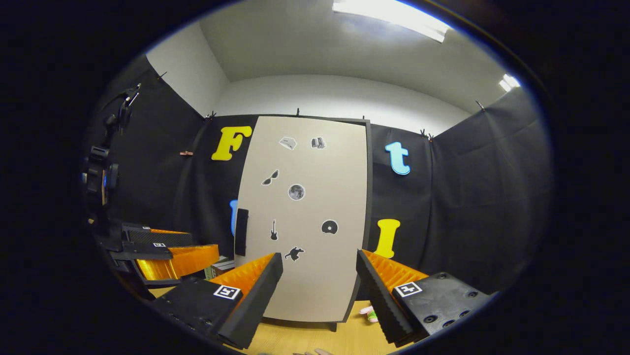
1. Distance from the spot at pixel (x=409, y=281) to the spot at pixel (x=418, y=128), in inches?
Approximately 48.9 in.
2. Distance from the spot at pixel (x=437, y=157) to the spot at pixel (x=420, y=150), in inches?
Approximately 5.2 in.
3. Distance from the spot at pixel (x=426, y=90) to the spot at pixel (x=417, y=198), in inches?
Approximately 51.3 in.
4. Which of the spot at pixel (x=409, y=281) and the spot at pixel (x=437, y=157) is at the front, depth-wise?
The spot at pixel (x=409, y=281).
